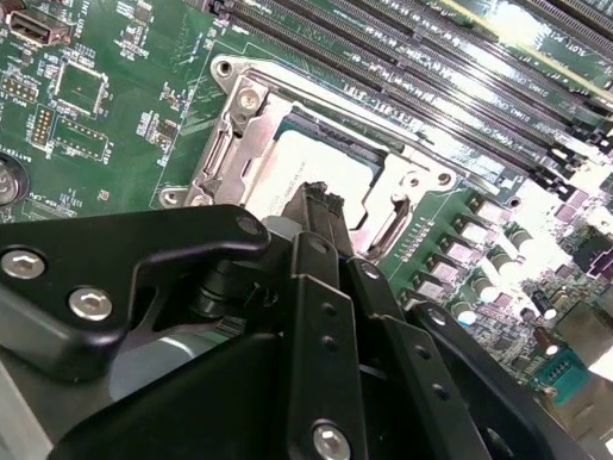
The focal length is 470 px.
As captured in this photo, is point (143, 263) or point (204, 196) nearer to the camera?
point (143, 263)

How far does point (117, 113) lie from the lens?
0.571ft

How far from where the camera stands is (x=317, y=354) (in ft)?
0.265

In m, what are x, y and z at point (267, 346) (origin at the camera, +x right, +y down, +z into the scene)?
(-0.007, 0.022, 0.088)

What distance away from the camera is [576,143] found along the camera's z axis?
0.580ft

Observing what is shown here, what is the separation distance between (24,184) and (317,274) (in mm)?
139

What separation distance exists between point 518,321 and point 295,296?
166mm

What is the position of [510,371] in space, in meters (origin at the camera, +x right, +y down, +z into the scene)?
(0.102, 0.071, 0.240)

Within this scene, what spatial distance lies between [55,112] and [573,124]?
193 millimetres

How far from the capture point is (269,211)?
0.185 meters

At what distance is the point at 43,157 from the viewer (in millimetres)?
181

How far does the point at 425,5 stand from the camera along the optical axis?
0.521 feet

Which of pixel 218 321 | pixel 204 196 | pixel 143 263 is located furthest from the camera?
pixel 204 196

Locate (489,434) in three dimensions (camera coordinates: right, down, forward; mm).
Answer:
(39, 44, 102)

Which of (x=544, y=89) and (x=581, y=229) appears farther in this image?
(x=581, y=229)

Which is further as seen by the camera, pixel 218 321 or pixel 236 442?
pixel 218 321

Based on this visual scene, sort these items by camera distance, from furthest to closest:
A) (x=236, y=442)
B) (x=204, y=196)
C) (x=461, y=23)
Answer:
(x=204, y=196) → (x=461, y=23) → (x=236, y=442)

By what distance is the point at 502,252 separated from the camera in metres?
0.206

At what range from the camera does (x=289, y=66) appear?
0.546 ft

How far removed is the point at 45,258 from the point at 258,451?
1.80 inches

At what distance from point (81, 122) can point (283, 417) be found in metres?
0.152

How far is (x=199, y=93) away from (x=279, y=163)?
0.127 feet

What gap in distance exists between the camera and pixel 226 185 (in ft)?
0.594
